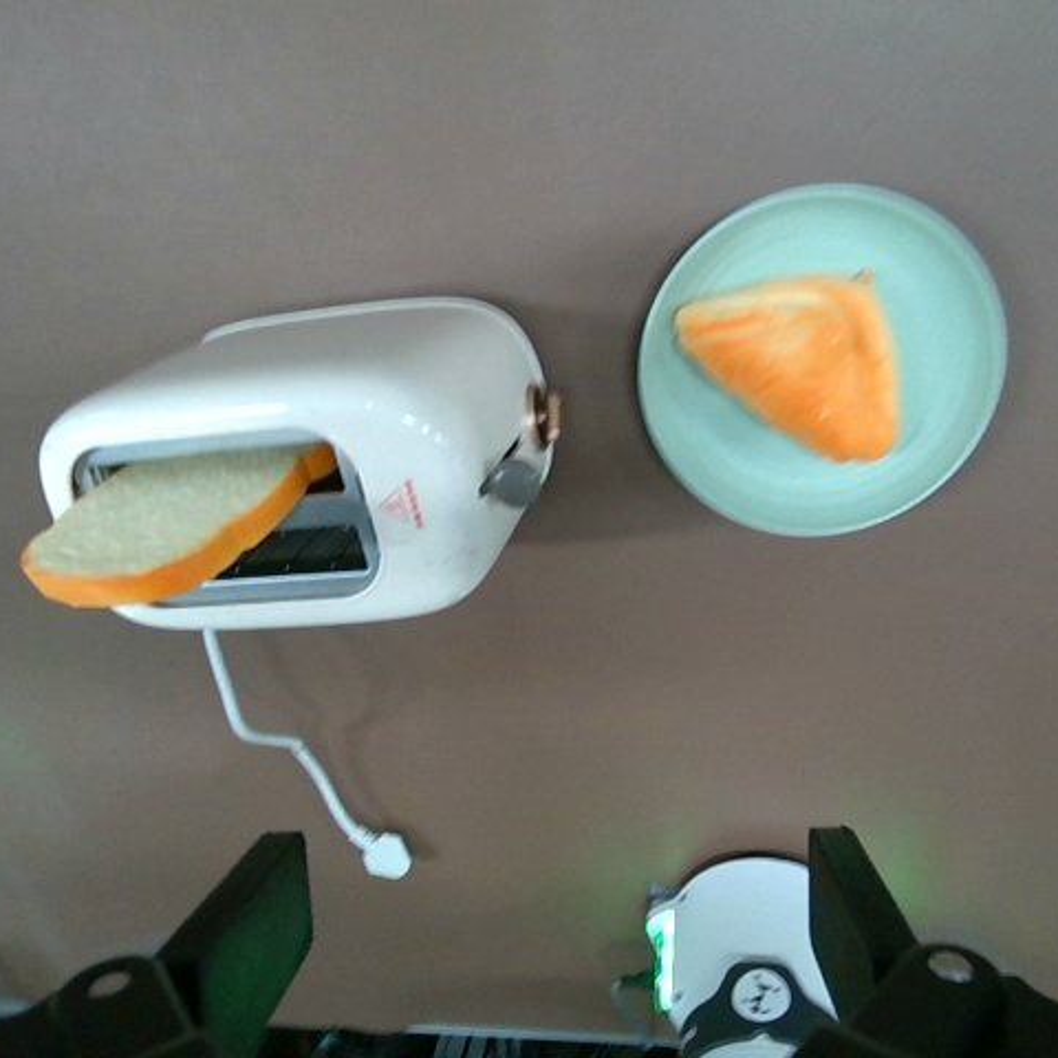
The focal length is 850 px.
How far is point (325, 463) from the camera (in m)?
0.407
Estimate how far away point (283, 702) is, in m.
0.666
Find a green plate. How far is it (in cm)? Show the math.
Location: (838, 230)
Opposite edges: (640, 360), (1003, 360)
Size in pixels = 1003 - 640 = 363 px
Actual size ≈ 20.1 cm
Distance from the camera = focal length * actual size / size in pixels = 850 * 20.1 / 363 = 47.1 cm
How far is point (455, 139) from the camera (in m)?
0.467
